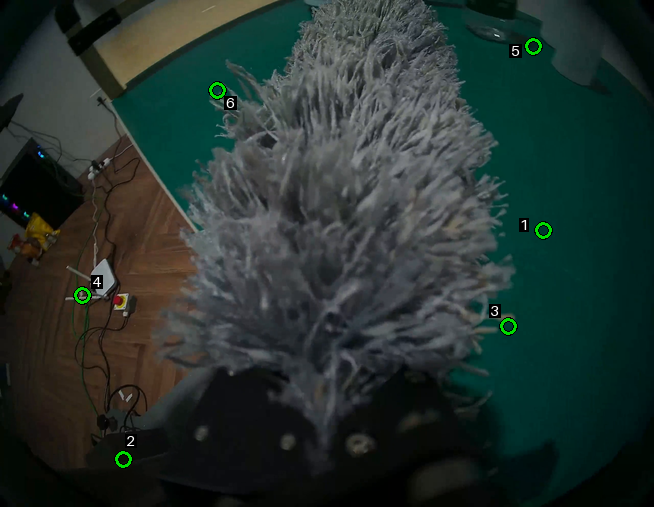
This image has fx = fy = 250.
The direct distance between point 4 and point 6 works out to 1514 millimetres.
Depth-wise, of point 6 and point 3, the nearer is point 3.
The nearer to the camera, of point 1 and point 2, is point 1.
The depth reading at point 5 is 213 millimetres.
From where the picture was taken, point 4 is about 1106 millimetres away.
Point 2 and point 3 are 812 millimetres apart.
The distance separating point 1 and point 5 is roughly 282 millimetres.
